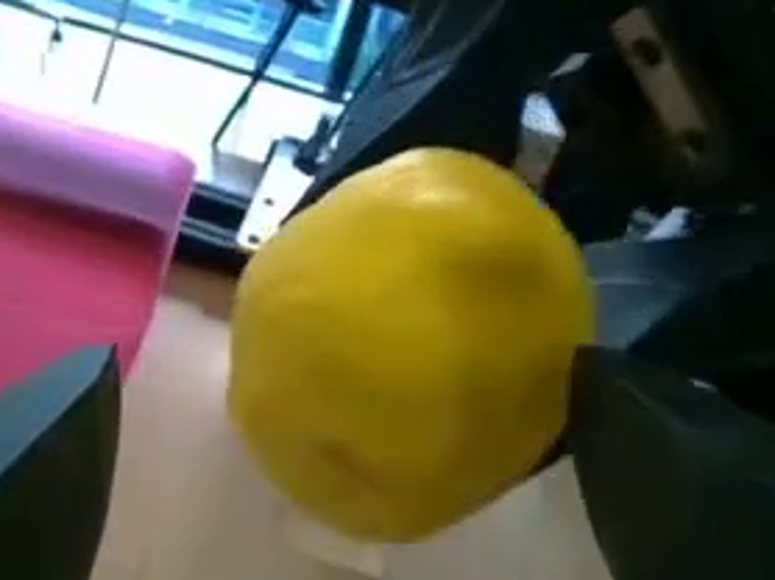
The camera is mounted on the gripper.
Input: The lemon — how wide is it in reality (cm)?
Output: Around 5.3 cm, I'd say.
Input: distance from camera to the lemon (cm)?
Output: Roughly 11.3 cm from the viewpoint.
